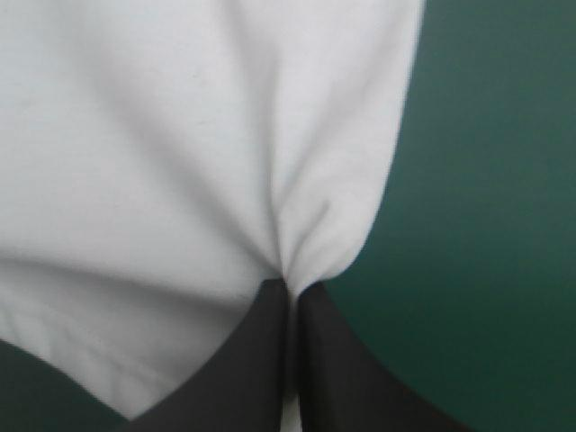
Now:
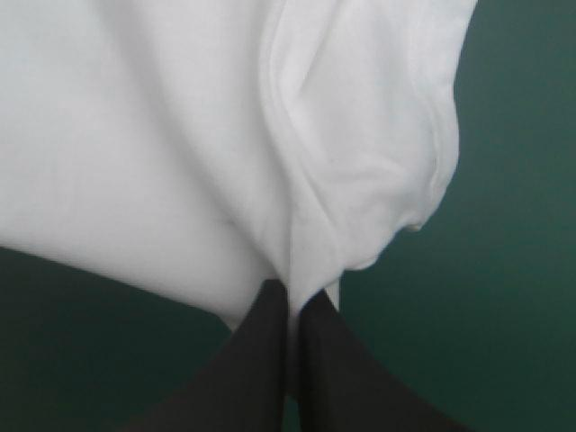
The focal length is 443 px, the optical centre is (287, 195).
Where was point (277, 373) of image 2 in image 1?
on the gripper
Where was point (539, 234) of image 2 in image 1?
out of view
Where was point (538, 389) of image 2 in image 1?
[567, 153]
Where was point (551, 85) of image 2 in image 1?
out of view
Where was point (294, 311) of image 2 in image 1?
on the gripper
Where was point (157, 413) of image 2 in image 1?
on the gripper
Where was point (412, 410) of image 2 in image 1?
on the gripper
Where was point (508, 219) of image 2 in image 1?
out of view
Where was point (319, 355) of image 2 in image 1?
on the gripper
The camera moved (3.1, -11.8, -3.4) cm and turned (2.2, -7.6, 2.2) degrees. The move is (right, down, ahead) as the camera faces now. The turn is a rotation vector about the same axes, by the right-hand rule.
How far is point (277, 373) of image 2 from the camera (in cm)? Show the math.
In image 1: it moves with the camera, so can't triangulate
Estimated depth ≈ 7.5 cm
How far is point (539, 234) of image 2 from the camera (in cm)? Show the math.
In image 1: out of view, so can't triangulate
Estimated depth ≈ 21.7 cm
